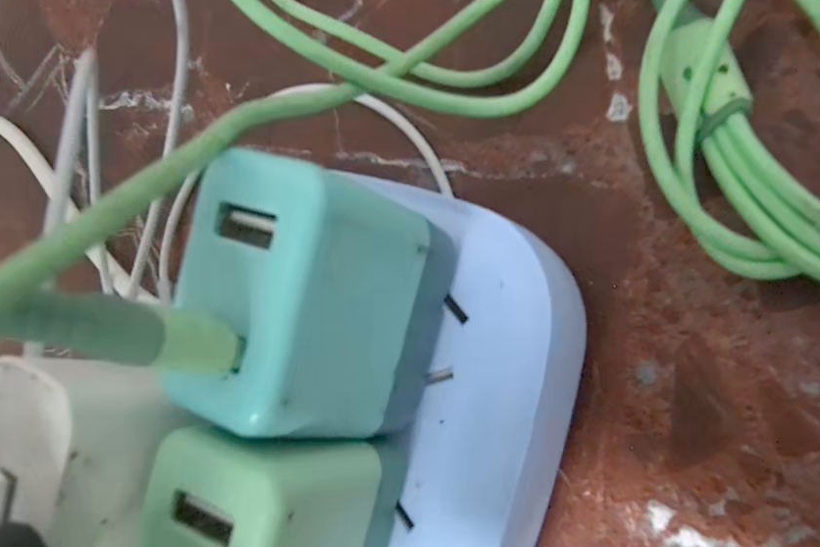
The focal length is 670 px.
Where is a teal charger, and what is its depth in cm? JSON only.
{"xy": [322, 268], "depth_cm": 10.2}
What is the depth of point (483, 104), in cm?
17.2
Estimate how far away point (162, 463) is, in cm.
10.8
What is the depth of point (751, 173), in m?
0.133
